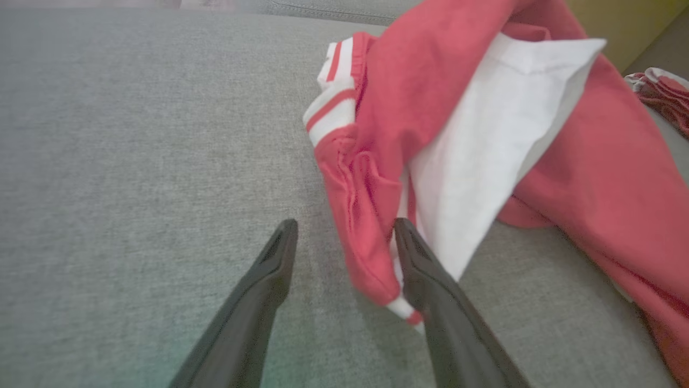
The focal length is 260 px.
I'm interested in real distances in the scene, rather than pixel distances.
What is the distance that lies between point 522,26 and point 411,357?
0.155 metres

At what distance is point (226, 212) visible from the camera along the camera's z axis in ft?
0.370

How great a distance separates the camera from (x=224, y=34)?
201 millimetres

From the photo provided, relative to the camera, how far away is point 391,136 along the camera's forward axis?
101 millimetres

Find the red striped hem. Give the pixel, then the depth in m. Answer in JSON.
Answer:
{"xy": [366, 253], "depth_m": 0.086}

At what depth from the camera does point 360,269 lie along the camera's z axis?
8.5 centimetres

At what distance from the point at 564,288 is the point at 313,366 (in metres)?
0.126

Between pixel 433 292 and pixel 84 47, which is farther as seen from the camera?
pixel 84 47

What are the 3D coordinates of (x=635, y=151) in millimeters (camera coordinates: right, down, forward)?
(163, -31, 139)

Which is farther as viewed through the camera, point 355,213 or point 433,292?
point 355,213

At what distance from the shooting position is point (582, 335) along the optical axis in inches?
4.59

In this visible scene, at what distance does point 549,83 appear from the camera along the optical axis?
95 millimetres

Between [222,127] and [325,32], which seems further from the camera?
[325,32]

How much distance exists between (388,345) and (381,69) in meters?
0.111

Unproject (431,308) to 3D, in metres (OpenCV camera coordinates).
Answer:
(0.024, 0.029, 0.073)

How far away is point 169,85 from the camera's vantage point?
0.152 meters

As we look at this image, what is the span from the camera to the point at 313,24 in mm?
249

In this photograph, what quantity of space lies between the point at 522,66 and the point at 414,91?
4.4cm
